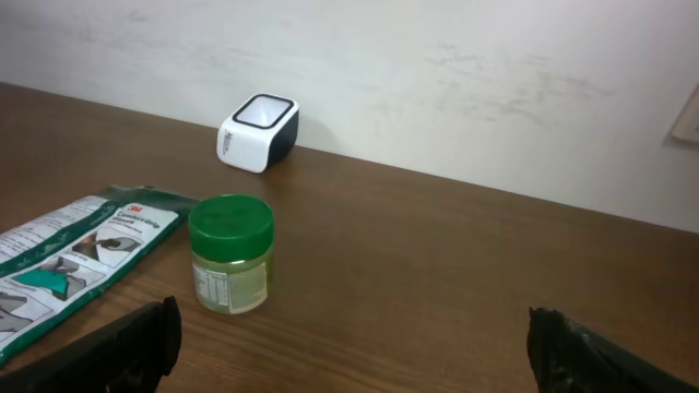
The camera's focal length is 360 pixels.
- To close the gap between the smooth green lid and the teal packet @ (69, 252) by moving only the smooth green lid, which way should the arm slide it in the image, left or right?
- Left.
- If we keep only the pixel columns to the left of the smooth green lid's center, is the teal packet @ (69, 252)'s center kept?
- Yes.
